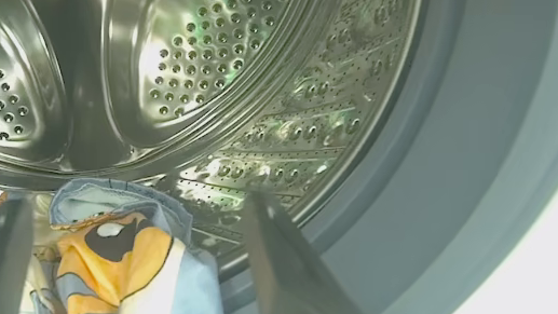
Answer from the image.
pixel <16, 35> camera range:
41.3 cm.
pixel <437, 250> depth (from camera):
19.6 cm.
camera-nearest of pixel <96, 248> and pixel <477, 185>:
Pixel <477, 185>.
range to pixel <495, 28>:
16.5 cm.
